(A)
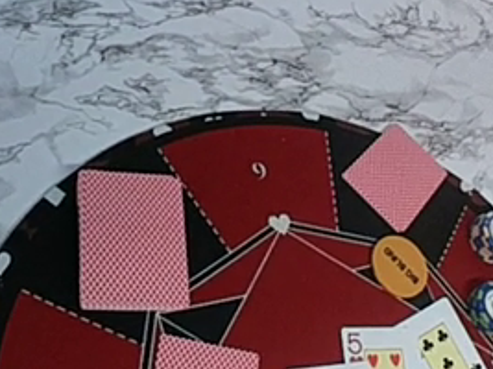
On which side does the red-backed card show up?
Left
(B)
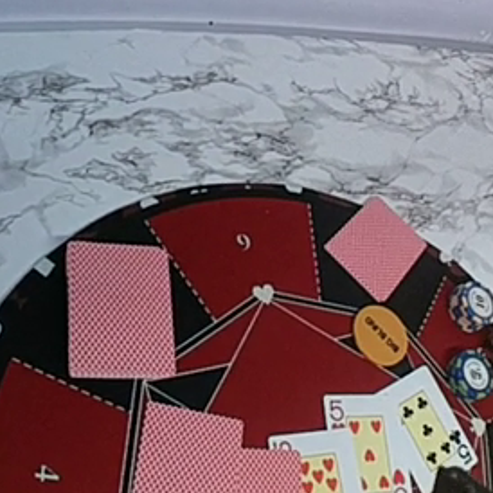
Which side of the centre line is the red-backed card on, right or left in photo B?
Left
